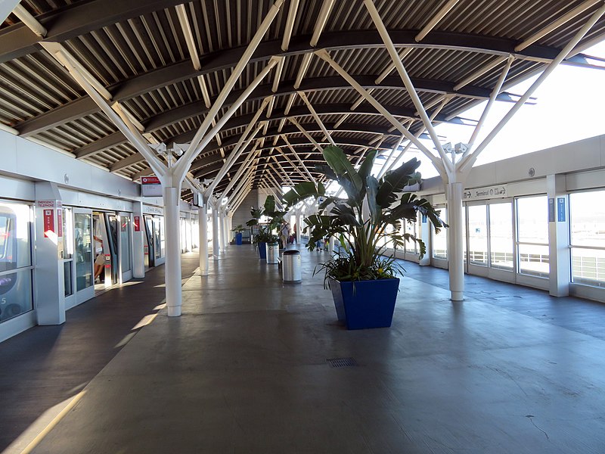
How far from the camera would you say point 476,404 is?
13.2 ft

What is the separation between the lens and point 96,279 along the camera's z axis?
1323cm

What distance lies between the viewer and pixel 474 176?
540 inches

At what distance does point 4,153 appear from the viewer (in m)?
6.72

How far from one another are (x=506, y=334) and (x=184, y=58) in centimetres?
854

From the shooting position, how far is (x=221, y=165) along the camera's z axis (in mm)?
24000

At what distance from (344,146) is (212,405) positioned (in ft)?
70.1

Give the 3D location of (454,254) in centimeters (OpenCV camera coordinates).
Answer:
(393, 71, 975)

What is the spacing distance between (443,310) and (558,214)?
4.45 meters

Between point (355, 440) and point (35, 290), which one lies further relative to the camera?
point (35, 290)

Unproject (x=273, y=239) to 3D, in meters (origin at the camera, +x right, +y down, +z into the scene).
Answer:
(-1.69, 0.72, 21.92)

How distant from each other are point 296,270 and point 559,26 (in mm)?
9702

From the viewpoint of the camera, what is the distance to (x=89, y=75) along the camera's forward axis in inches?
276

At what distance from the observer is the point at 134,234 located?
50.1ft

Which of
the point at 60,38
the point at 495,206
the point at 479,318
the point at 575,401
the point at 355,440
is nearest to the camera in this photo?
the point at 355,440

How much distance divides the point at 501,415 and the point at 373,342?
264 centimetres

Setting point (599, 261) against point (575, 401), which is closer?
point (575, 401)

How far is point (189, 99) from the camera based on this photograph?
36.1 feet

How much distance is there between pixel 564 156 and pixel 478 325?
5.62m

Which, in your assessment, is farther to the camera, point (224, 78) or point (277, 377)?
point (224, 78)

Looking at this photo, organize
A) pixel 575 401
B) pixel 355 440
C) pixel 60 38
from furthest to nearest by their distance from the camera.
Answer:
pixel 60 38 → pixel 575 401 → pixel 355 440

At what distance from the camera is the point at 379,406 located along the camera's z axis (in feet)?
13.2

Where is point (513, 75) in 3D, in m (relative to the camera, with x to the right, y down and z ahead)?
(6.45, -4.64, 11.56)
